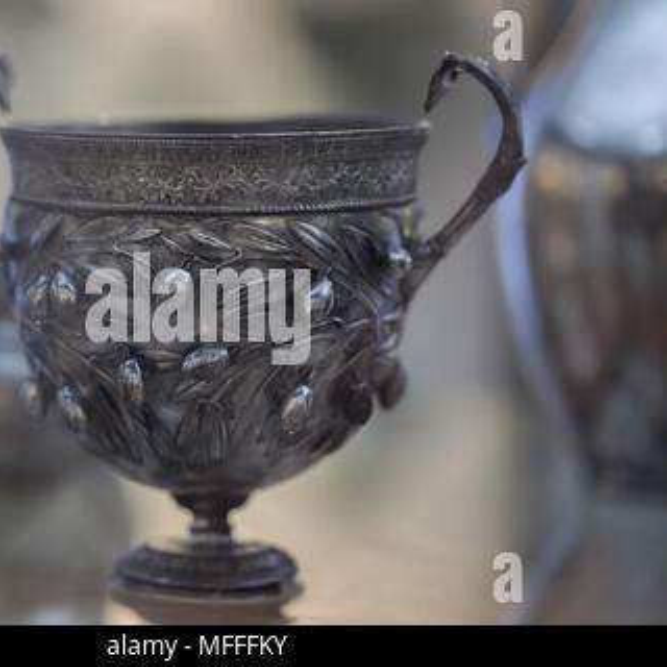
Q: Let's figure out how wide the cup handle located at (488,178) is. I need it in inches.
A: approx. 1.2 in
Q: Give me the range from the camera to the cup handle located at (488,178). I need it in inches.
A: approx. 25.5 in
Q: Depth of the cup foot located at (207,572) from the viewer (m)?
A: approx. 0.677 m
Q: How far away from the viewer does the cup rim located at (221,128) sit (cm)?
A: approx. 70.0 cm
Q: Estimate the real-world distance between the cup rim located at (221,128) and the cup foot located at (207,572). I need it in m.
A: approx. 0.124 m
